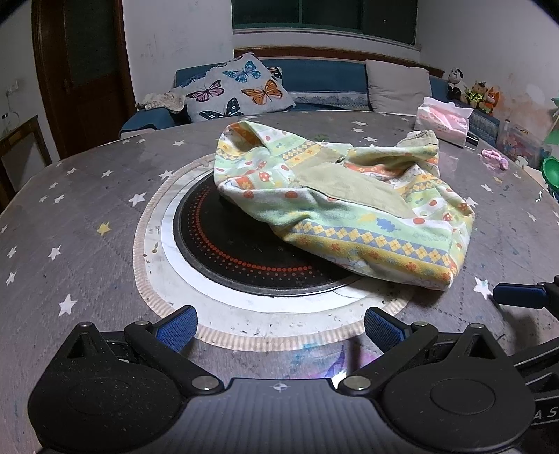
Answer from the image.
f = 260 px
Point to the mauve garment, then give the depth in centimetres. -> I can't find the mauve garment in this picture.
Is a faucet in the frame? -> nope
depth of the crumpled patterned garment at <346, 206> -> About 20.0cm from the camera.
star-print table visible? -> yep
Distance of the spot at pixel <263, 274> relative to the spot at pixel <385, 89>? -> Around 194.3cm, point to point.
What is the distance between the camera and the spot at pixel <173, 341>? -> Somewhere near 11.0cm.
